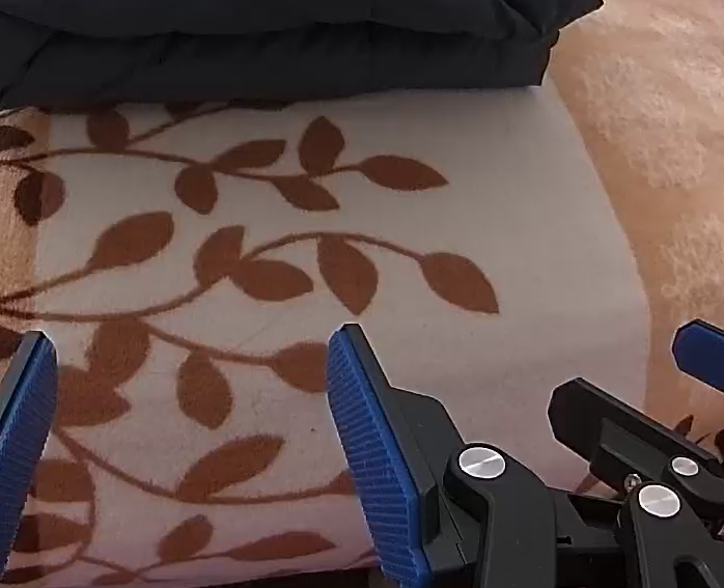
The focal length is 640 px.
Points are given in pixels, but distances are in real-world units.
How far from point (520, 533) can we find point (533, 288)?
0.195 meters

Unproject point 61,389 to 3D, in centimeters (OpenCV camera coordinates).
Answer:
(-9.2, 3.2, 18.1)

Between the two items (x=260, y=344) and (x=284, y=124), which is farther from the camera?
(x=284, y=124)

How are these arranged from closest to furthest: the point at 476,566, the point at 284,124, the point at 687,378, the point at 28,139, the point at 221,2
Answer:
1. the point at 476,566
2. the point at 221,2
3. the point at 28,139
4. the point at 284,124
5. the point at 687,378

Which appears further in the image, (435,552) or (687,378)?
(687,378)

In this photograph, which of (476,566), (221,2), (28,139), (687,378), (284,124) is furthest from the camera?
(687,378)

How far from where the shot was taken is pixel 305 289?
221 millimetres

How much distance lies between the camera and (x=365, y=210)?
0.245 m

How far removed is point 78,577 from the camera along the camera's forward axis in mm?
195

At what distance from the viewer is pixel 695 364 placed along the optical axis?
20.5cm

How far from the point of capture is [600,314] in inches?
10.51

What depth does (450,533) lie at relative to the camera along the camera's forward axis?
76 millimetres

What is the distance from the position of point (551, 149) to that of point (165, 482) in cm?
23.0

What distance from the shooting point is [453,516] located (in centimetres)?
7.9

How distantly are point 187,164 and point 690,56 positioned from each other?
0.395m

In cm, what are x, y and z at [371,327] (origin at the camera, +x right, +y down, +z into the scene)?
(0.4, 1.2, 22.6)

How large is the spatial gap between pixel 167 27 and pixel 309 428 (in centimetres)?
14.3

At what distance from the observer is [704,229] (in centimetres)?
32.2

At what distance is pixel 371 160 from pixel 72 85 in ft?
0.404

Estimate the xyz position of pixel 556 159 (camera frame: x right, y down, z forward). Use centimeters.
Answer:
(9.9, -6.2, 29.9)

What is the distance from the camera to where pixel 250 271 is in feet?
0.710

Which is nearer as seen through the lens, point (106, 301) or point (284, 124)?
point (106, 301)
